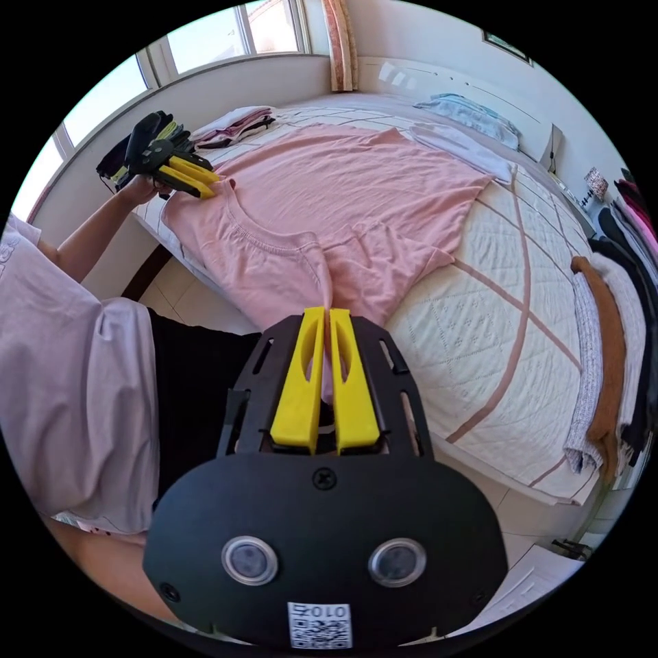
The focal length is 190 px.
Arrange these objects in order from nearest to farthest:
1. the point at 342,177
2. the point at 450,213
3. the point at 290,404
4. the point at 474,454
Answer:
the point at 290,404, the point at 474,454, the point at 450,213, the point at 342,177

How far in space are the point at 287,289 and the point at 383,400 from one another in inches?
5.73

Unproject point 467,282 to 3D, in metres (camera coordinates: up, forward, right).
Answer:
(0.052, 0.154, 0.133)

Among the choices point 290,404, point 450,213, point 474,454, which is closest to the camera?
point 290,404

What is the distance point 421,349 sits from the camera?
152mm

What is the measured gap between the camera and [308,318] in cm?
10.9

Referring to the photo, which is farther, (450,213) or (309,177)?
(309,177)

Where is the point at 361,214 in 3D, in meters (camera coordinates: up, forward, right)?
(0.130, 0.180, 0.034)

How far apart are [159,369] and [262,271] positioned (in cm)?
17.5

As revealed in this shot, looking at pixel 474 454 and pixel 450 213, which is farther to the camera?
pixel 450 213

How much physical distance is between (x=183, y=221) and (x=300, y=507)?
0.386 metres

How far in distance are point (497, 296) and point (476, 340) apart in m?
0.058

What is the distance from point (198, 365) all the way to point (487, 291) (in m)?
0.349

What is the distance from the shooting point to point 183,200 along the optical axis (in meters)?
0.238

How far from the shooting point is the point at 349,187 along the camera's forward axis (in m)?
0.200

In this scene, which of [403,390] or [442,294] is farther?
[442,294]

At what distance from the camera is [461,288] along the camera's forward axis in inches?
6.02

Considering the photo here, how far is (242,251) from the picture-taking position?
0.633 feet

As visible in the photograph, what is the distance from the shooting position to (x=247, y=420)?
6.2 cm

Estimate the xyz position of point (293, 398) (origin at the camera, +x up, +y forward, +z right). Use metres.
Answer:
(-0.024, 0.070, -0.014)

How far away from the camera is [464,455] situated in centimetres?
18.1

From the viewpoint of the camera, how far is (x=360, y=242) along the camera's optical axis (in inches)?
6.71
